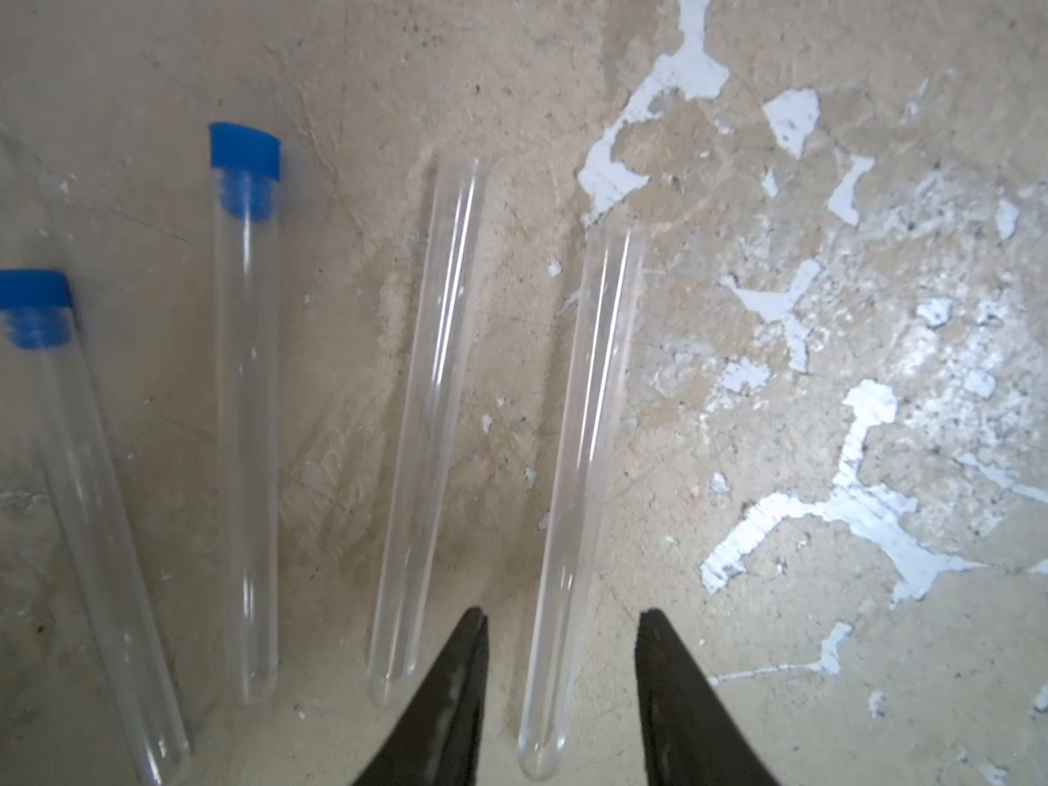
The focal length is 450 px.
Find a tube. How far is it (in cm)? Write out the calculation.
Position in the image: (612, 267)
Edges: (552, 498), (603, 505)
Size in pixels = √((603 - 552)² + (505 - 498)²) = 51 px
True size ≈ 1.5 cm
Distance from the camera = focal length · true size / size in pixels = 450 · 1.5 / 51 = 13.2 cm
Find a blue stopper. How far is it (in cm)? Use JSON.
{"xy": [43, 293], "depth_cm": 13.2}
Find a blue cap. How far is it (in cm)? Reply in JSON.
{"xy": [243, 148], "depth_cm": 11.7}
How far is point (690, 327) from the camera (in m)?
0.124
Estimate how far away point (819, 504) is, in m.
0.127
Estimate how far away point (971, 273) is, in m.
0.116
